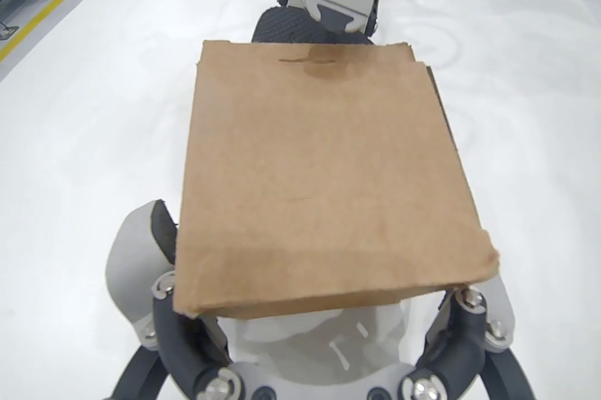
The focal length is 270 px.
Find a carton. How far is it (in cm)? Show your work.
Position in the image: (319, 174)
Edge pixels: (184, 179), (467, 182)
Size in pixels = √((467 - 184)² + (182 - 179)²) = 283 px
True size ≈ 8.5 cm
Depth = focal length · true size / size in pixels = 270 · 8.5 / 283 = 8.1 cm
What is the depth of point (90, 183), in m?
0.164
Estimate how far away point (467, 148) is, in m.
0.193
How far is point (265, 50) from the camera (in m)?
0.100
